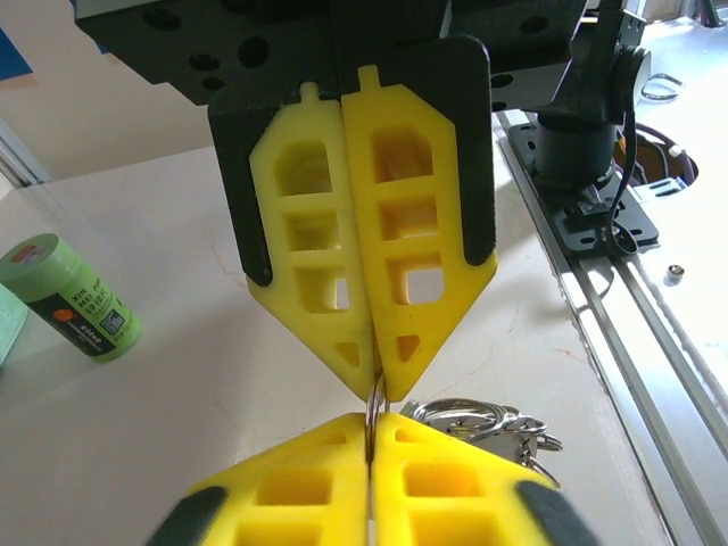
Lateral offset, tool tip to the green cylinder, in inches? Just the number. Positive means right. -9.1
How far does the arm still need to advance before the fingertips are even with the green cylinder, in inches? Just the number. 8.5
